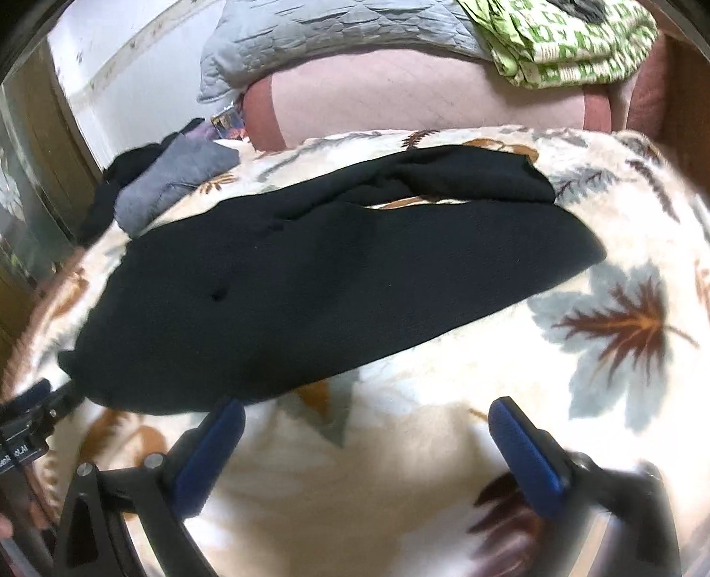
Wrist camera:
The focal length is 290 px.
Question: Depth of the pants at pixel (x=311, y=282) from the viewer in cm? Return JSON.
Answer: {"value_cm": 20}

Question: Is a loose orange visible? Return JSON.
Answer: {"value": false}

